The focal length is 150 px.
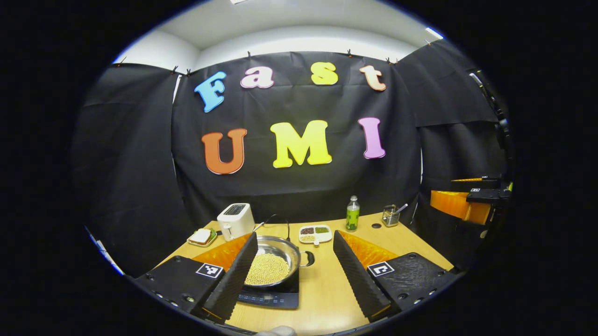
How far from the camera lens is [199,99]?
0.78 m

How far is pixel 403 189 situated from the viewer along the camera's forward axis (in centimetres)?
82.9

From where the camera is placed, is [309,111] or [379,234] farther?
[309,111]

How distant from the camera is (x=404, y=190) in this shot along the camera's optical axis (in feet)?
2.72

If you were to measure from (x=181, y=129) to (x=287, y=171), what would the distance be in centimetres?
83.4

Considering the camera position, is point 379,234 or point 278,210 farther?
point 278,210

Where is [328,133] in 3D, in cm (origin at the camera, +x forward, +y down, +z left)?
(84.5, -24.3, -18.3)

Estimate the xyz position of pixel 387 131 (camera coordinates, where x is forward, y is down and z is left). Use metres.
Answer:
(0.833, -0.287, -0.596)

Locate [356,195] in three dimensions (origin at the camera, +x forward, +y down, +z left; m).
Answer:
(0.878, 0.182, -0.369)

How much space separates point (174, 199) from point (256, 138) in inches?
28.40

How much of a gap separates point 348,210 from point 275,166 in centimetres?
47.8

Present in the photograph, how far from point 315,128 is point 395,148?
55.7 centimetres

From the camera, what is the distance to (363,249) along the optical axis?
0.10m

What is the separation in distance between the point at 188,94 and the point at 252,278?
130.6 cm

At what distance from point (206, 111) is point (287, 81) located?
57.6cm

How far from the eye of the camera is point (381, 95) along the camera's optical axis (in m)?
0.80

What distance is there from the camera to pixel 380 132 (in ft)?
2.72

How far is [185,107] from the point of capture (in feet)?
2.52

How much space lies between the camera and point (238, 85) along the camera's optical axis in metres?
0.79

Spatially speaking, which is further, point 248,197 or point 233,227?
point 248,197

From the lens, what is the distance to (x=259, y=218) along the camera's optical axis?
33.58 inches
